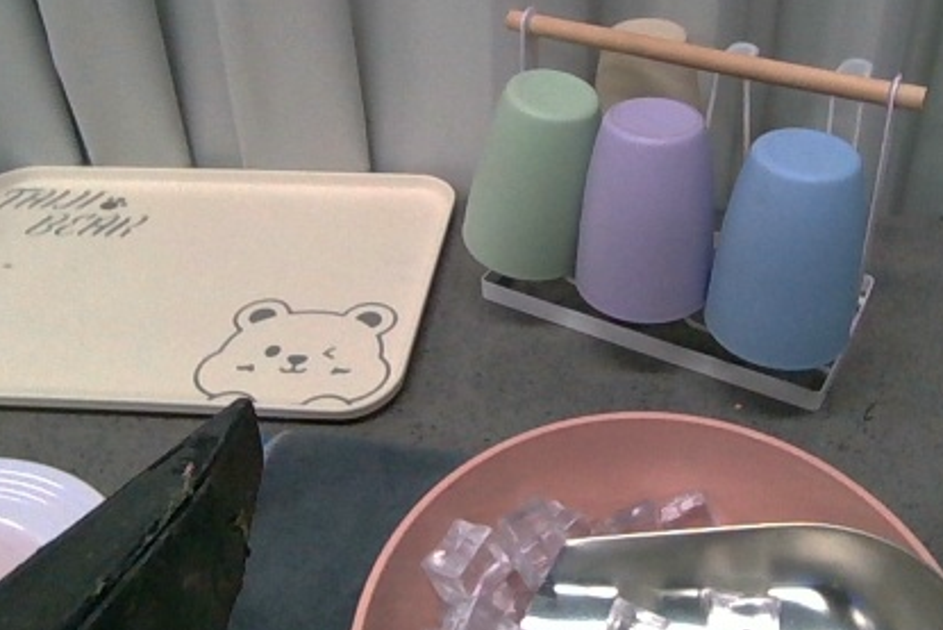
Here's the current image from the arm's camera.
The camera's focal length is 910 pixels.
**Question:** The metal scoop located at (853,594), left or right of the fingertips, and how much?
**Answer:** 9.4 centimetres right

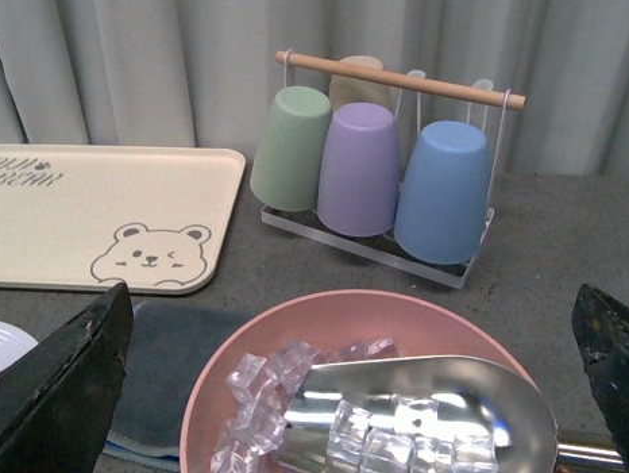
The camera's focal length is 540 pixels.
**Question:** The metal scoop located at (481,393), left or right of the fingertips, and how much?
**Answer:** 9.3 centimetres right

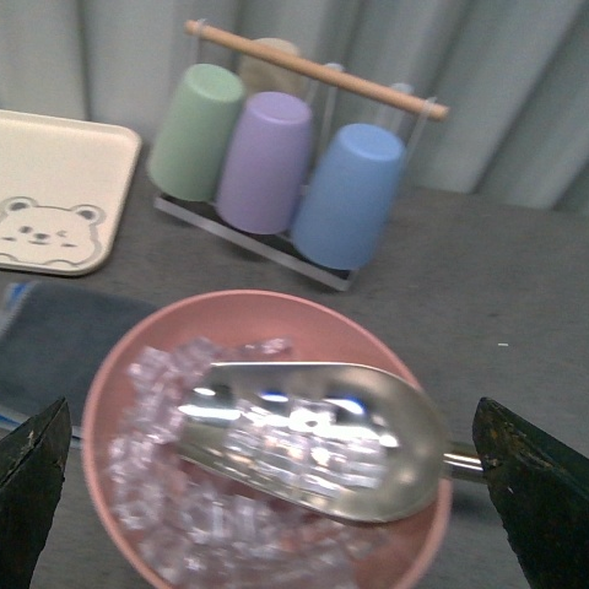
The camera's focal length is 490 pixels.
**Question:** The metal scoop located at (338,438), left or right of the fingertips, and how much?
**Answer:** 5.8 centimetres right

